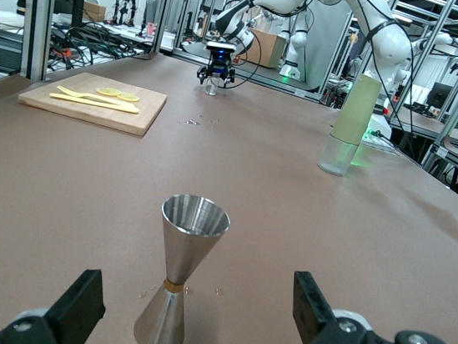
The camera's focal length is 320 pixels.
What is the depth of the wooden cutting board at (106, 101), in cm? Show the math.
Real span ≈ 24.6 cm
Edges: (44, 85), (156, 115)
Span in the image = √((156 − 44)² + (115 − 85)²) = 116 px
Distance = focal length × real span ÷ span in the image = 320 × 24.6 ÷ 116 = 67.9 cm
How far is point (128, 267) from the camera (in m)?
0.314
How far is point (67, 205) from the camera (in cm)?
37.2
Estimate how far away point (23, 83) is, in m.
0.688
